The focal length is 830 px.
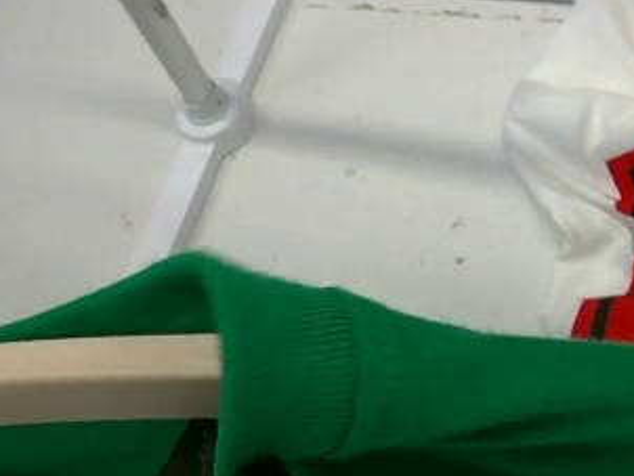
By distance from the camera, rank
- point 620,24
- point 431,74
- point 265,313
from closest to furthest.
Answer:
point 265,313 < point 620,24 < point 431,74

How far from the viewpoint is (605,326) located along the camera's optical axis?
0.474 m

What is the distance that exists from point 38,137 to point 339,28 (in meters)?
0.280

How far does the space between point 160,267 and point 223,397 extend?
0.022m

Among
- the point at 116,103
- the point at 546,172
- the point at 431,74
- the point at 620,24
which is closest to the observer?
the point at 546,172

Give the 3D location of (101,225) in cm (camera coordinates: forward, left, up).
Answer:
(65.8, 17.4, 1.0)

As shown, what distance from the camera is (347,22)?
67.5 centimetres

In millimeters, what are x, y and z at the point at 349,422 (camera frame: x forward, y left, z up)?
(114, -4, -26)

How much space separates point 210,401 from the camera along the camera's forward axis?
11.7 cm

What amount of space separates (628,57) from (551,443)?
18.94 inches

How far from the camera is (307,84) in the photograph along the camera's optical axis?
658 mm

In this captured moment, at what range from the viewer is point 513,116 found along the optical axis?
0.564 meters

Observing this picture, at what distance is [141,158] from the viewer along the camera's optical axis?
678mm

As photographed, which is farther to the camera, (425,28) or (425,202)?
(425,28)

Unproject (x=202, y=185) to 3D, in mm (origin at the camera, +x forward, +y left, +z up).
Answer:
(628, 88, 39)

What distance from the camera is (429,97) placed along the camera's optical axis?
0.617 meters

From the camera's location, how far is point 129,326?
4.89 inches

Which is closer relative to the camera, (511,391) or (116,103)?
(511,391)

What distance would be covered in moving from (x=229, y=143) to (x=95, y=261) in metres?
0.141

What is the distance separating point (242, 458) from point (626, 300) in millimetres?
407

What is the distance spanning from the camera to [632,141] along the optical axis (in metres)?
0.509

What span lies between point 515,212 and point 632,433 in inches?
16.79

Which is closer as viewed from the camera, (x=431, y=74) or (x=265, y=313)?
(x=265, y=313)
